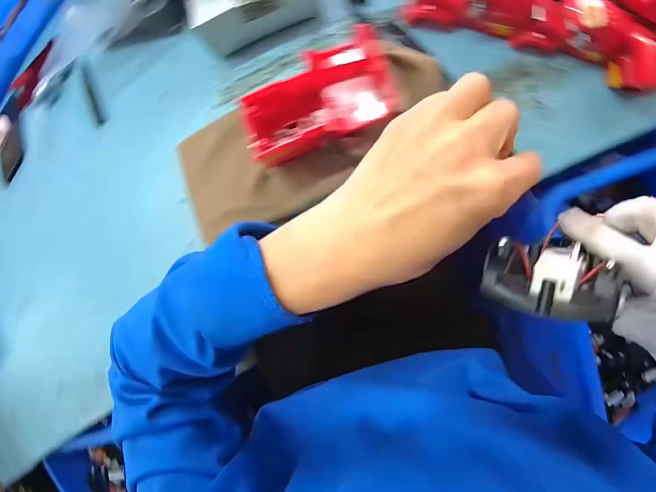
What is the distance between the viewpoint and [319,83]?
11.04 inches

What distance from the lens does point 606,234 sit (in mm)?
149

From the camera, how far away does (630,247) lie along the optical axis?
13.9 cm

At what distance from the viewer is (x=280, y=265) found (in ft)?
0.570

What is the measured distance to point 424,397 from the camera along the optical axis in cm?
29.2

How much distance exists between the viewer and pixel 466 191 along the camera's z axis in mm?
137

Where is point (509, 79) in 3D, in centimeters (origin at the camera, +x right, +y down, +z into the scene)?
(18.8, -19.2, 33.2)

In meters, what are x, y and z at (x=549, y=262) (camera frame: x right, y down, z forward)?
(0.111, 0.007, 0.158)

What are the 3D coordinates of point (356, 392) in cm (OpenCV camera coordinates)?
(2.4, 14.6, 34.1)

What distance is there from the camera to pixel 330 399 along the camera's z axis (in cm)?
33.8

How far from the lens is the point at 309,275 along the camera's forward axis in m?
0.167

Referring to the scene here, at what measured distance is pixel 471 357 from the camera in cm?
36.1
